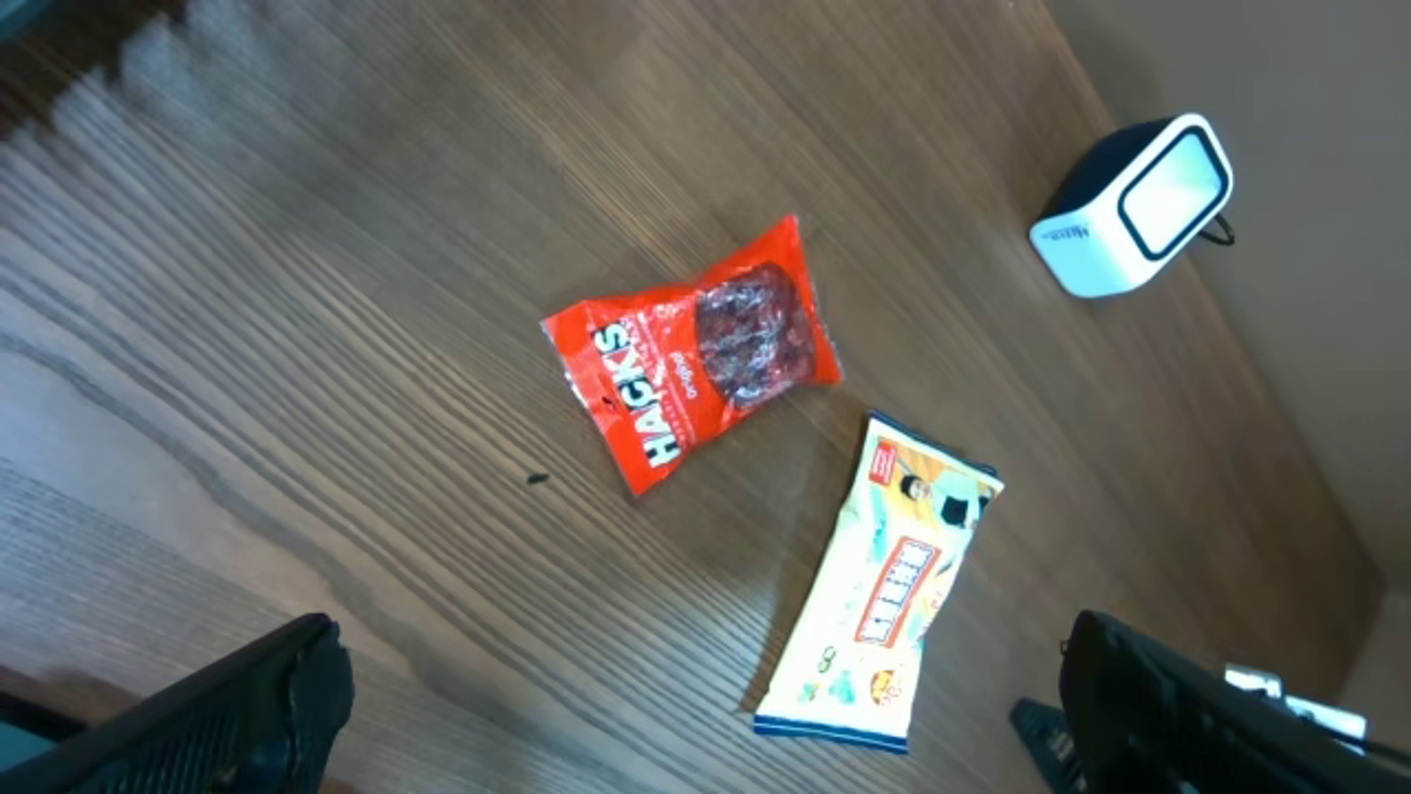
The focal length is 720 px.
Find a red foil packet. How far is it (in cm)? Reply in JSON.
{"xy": [684, 353], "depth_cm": 40.9}
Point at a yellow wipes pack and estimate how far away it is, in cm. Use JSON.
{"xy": [841, 695], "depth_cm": 50.8}
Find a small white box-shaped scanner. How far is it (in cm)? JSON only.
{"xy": [1143, 190], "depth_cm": 51.8}
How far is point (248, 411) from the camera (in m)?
0.345
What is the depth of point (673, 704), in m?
0.464
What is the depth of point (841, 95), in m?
0.479
